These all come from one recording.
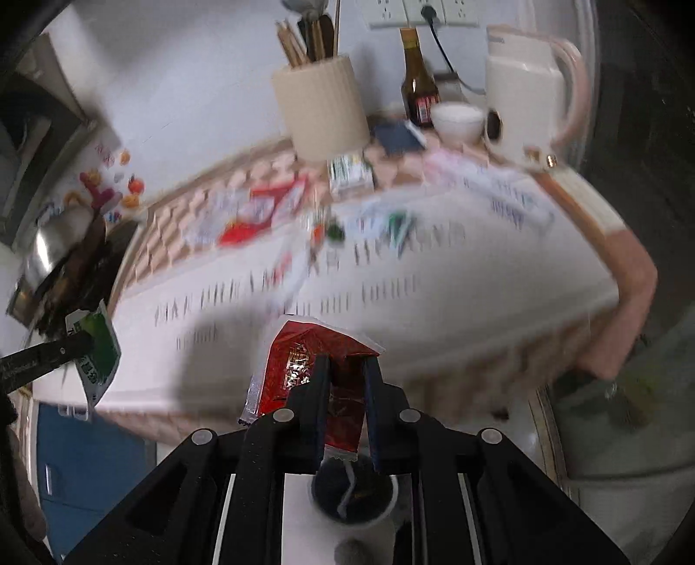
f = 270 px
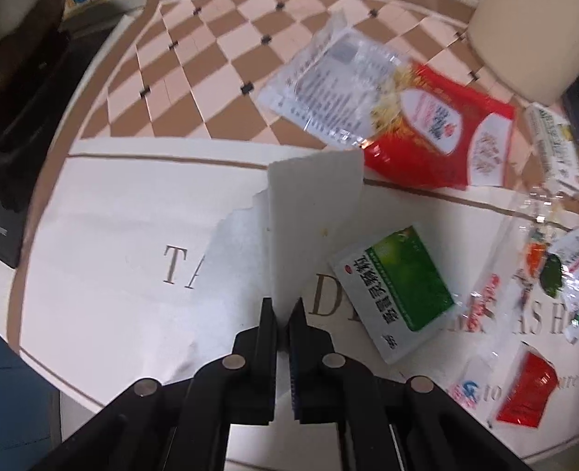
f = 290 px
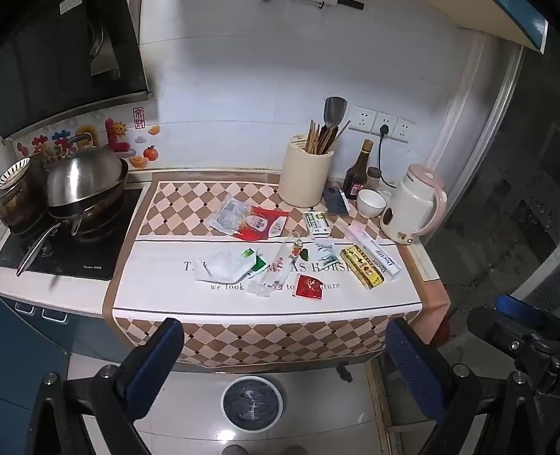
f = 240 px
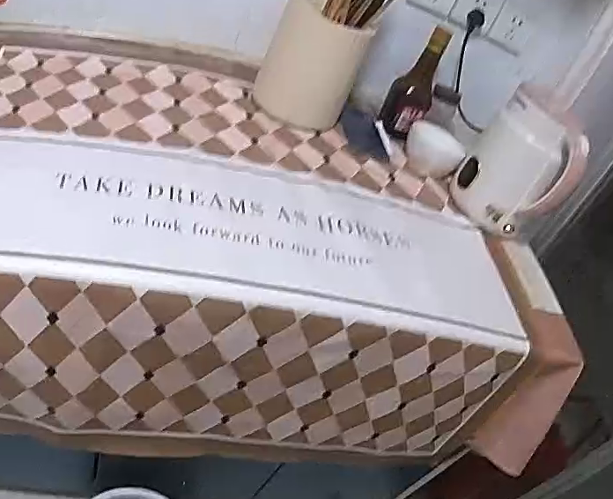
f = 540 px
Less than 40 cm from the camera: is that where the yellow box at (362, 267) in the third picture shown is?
No.
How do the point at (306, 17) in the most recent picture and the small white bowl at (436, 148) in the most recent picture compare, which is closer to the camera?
The point at (306, 17) in the most recent picture.
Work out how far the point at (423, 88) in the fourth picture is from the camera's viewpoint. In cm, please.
97.0 cm.
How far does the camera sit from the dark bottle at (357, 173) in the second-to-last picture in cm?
83.3 cm.
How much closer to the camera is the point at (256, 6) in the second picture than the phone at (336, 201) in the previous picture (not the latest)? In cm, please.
56.9 cm.
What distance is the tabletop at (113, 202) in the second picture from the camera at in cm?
22.5 cm.
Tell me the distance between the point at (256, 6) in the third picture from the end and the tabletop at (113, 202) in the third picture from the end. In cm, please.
31.7 cm.
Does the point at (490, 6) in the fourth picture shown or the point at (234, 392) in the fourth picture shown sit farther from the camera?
The point at (490, 6) in the fourth picture shown.
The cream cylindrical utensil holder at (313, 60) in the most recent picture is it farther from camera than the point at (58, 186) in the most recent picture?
Yes.
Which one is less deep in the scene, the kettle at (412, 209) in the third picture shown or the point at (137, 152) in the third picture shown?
The kettle at (412, 209) in the third picture shown.
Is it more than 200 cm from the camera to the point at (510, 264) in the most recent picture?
No.
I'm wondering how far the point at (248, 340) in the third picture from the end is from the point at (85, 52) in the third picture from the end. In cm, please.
47.5 cm.
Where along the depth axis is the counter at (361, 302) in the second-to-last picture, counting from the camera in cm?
57.8 cm.
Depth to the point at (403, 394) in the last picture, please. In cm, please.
73.4 cm.
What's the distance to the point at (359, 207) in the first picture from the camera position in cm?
36.5 cm.
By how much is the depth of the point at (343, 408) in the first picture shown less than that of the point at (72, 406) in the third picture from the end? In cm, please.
5.9 cm.
